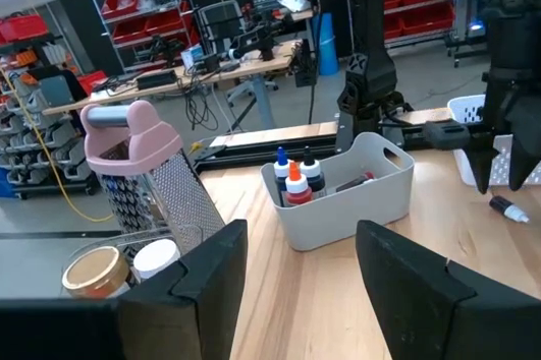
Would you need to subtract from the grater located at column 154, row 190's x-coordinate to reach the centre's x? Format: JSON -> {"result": "no"}
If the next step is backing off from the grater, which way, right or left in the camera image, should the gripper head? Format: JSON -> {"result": "right"}
